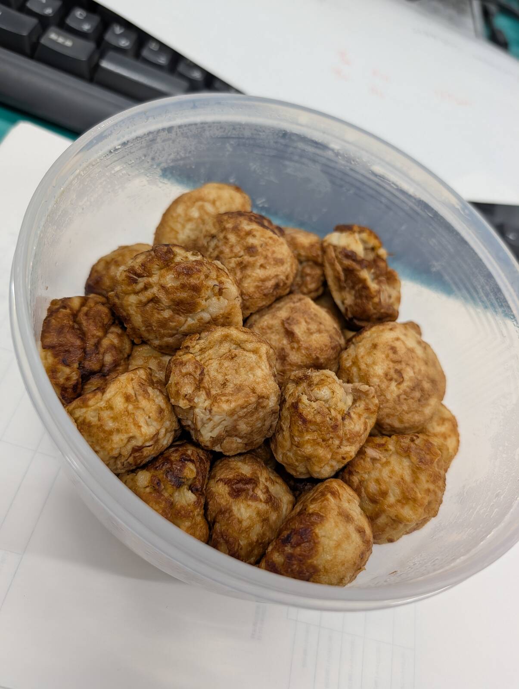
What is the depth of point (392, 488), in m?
0.141
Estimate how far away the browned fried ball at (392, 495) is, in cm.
15.8
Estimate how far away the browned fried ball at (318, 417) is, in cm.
15.7
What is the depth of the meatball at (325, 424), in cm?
15.7
